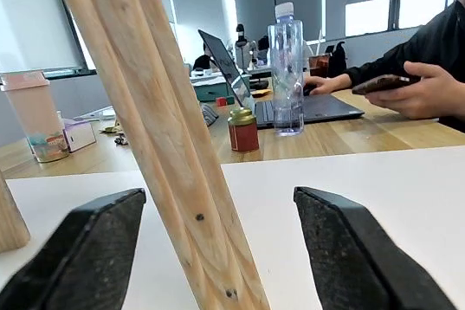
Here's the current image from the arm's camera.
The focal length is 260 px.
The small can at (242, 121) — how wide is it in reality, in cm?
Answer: Roughly 4.9 cm.
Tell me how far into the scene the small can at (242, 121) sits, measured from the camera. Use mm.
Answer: Roughly 468 mm.
